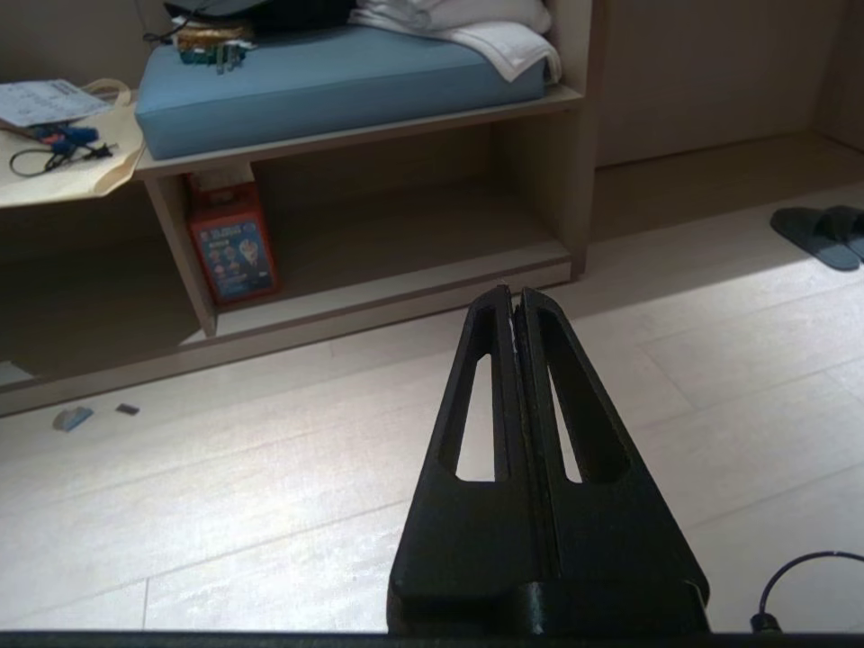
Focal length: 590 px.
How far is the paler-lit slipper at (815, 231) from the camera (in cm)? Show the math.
Real size ~ 24.4 cm
Opposite edges: (781, 208), (860, 263)
Size in the image = sqrt((860 - 781)**2 + (263 - 208)**2) = 96 px
Distance from the camera = focal length * real size / size in the image = 590 * 24.4 / 96 = 150.0 cm
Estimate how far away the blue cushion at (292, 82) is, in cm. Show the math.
Real size ~ 57.0 cm
Opposite edges: (138, 106), (477, 54)
Size in the image = sqrt((477 - 138)**2 + (106 - 54)**2) = 343 px
Distance from the camera = focal length * real size / size in the image = 590 * 57.0 / 343 = 98.0 cm
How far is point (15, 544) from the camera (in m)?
0.878
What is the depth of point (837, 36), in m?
1.840
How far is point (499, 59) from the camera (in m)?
1.040
